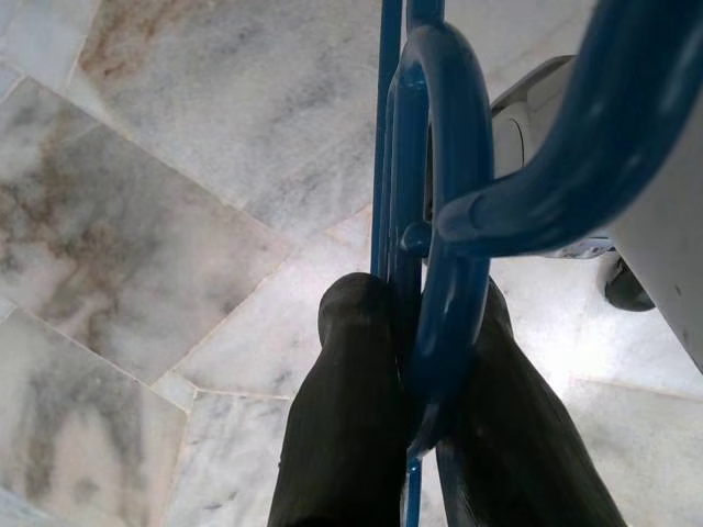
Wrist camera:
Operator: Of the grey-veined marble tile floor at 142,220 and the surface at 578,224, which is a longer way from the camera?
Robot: grey-veined marble tile floor at 142,220
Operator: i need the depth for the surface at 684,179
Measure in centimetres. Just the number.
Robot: 13.8
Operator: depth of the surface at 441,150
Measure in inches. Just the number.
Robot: 2.6
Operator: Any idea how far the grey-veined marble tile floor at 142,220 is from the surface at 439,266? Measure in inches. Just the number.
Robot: 25.7
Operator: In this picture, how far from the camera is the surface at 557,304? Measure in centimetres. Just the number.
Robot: 59.2
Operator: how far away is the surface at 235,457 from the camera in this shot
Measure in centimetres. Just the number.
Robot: 68.9
